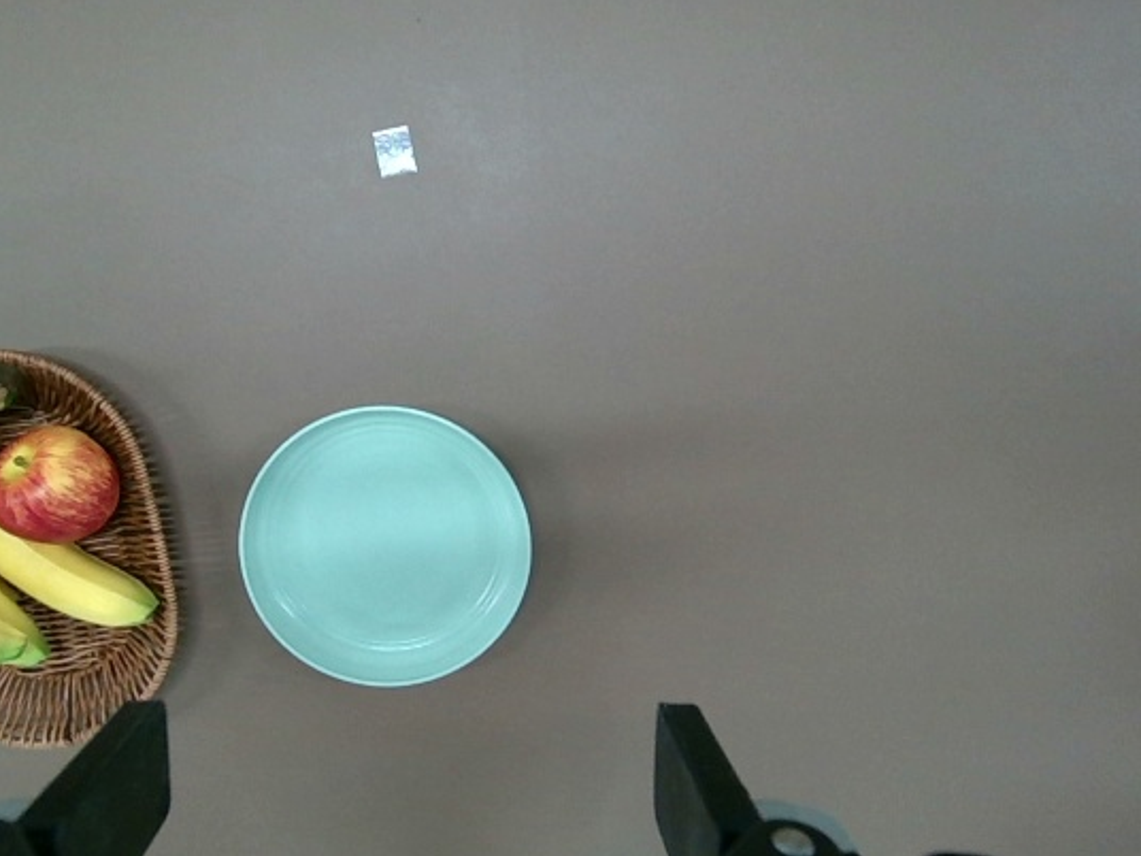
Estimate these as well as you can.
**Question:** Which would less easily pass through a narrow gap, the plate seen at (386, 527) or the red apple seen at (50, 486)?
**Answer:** the plate

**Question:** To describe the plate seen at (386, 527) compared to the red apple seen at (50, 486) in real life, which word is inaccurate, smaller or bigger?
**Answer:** smaller

